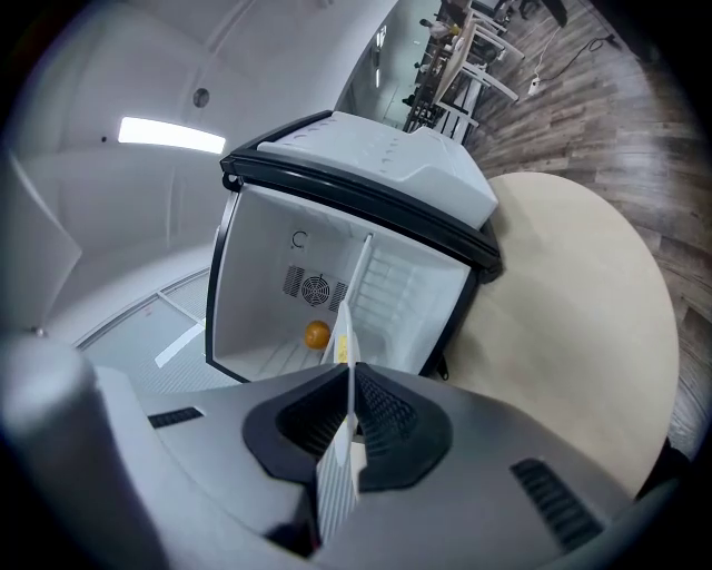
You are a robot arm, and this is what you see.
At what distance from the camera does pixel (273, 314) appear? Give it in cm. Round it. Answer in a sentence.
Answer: Measured from the camera, pixel (273, 314) is 49cm away.
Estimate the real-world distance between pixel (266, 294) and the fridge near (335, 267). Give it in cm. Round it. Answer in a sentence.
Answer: Measured point to point, pixel (266, 294) and the fridge near (335, 267) are 23cm apart.
